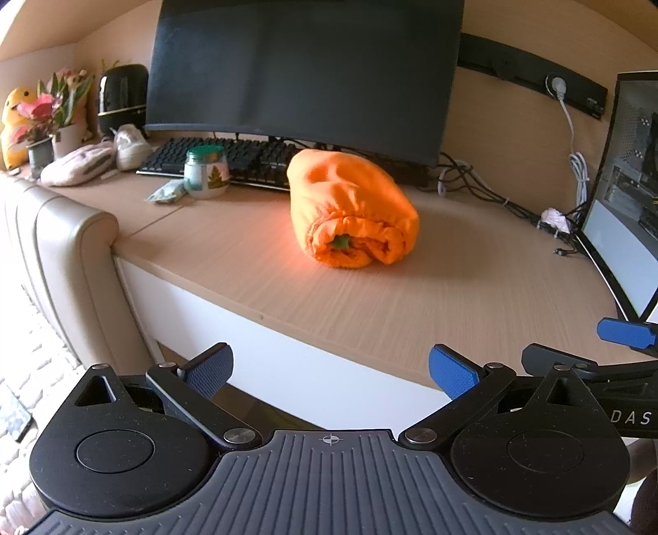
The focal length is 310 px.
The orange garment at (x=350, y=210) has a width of 15.2 centimeters.
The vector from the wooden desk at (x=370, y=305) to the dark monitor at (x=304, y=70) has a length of 43.7 centimeters.
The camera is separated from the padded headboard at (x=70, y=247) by 29.0 centimeters.
